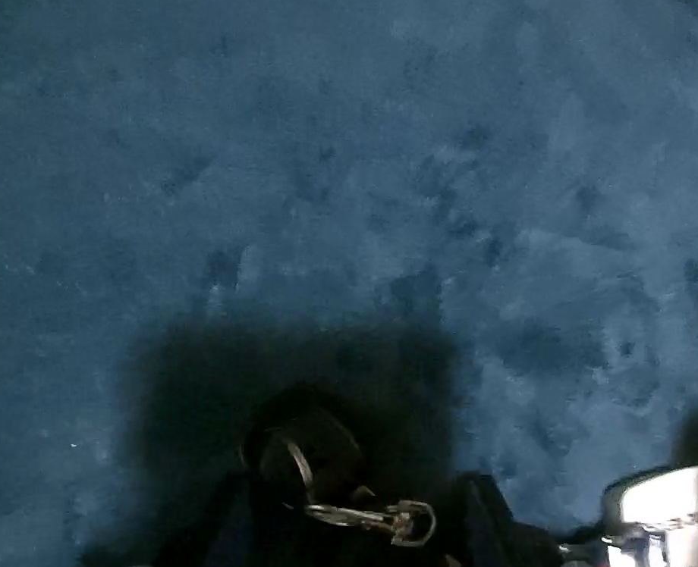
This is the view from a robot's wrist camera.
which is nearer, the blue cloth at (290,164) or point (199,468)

point (199,468)

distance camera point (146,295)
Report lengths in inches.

5

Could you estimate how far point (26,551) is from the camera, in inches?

3

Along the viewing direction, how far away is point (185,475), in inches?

4

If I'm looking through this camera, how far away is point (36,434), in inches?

4

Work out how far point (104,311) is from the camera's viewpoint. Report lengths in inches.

4

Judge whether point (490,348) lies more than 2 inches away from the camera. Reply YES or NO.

YES

